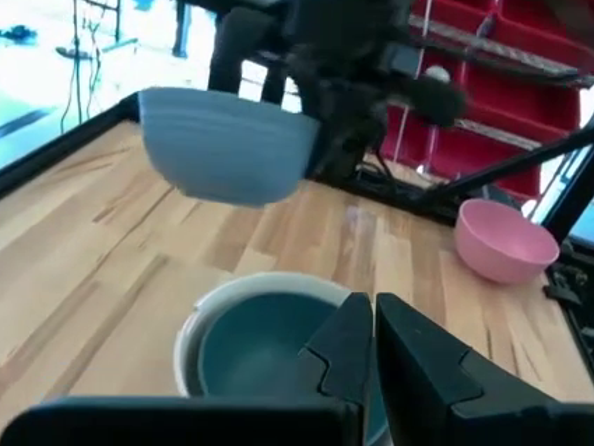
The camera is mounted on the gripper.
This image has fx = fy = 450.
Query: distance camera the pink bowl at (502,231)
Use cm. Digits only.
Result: 70.3
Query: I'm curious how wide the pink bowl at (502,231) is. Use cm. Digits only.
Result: 13.0
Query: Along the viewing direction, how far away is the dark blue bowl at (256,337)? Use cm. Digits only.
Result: 37.2
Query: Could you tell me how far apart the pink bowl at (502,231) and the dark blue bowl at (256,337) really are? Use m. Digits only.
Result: 0.478
